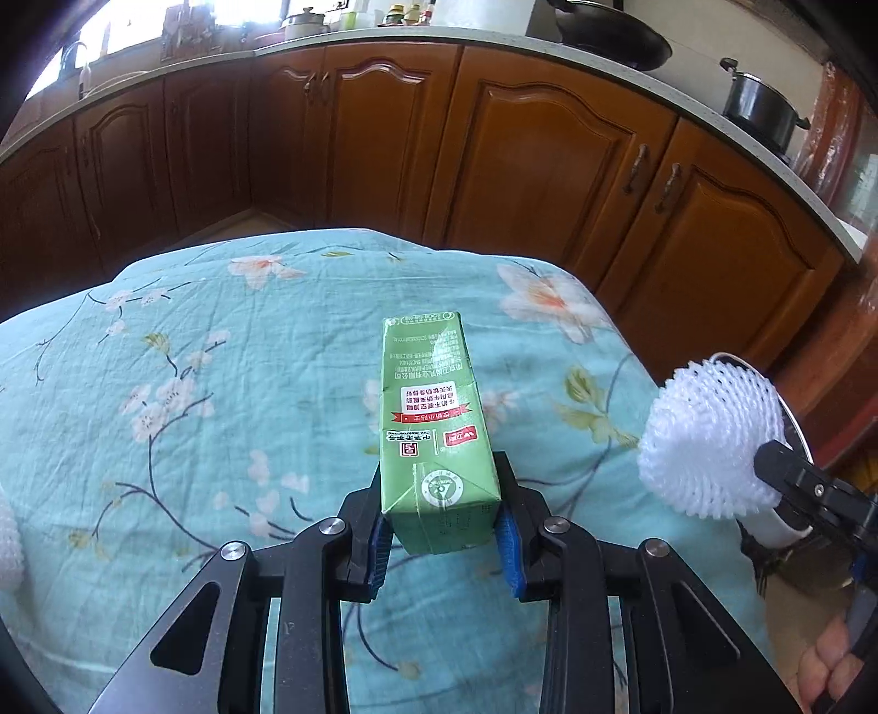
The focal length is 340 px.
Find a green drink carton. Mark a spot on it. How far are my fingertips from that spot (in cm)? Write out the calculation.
Where the fingertips would meet: at (441, 465), depth ≈ 13.1 cm
Green drink carton: at (440, 489), depth ≈ 8.5 cm
Forward = object depth - fingertip depth = 8.5 - 13.1 = -4.6 cm
Right of the fingertips ≈ 0.0 cm
Down from the fingertips ≈ -0.5 cm
Total distance = sqrt(forward^2 + right^2 + down^2) = sqrt((-4.6)^2 + 0.0^2 + (-0.5)^2) = 4.6 cm
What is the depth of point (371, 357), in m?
0.169
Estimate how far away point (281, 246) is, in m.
0.221
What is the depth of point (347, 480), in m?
0.127
